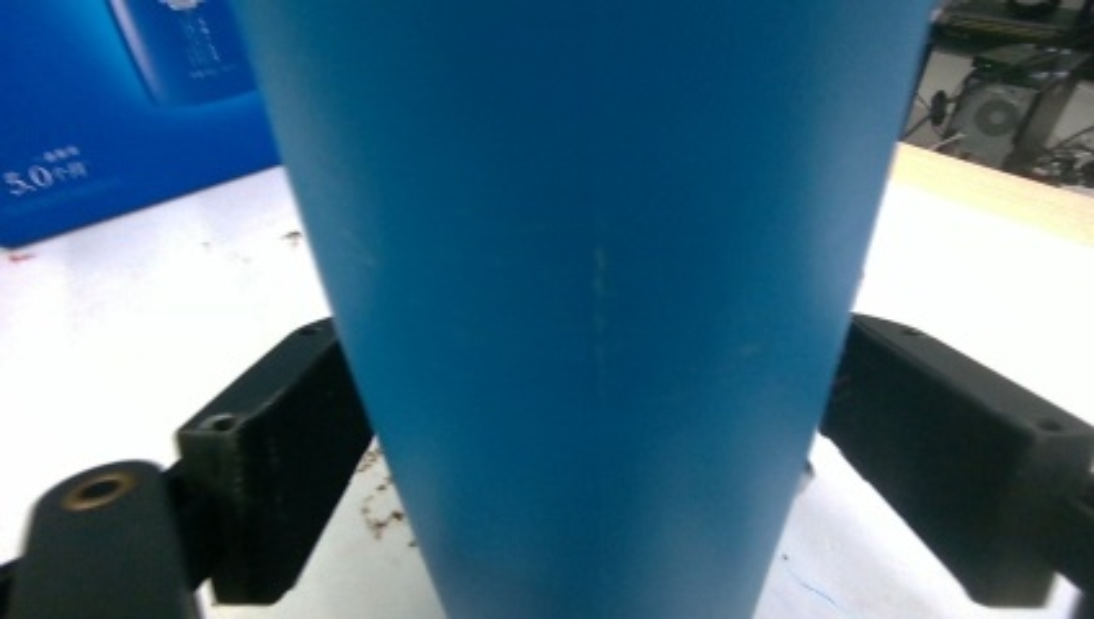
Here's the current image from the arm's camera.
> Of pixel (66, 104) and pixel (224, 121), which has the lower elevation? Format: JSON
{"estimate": "pixel (224, 121)"}
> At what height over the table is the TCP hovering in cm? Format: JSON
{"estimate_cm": 6.3}
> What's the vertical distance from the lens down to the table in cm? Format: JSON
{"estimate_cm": 14.1}
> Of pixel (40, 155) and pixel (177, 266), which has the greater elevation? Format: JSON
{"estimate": "pixel (40, 155)"}
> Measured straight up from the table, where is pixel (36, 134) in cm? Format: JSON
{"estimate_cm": 5.0}
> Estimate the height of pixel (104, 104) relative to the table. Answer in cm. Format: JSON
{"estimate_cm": 5.6}
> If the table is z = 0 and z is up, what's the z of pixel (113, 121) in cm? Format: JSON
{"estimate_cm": 4.7}
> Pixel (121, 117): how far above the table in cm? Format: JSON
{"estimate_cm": 4.8}
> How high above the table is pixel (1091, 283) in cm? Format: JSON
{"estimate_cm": 0.0}
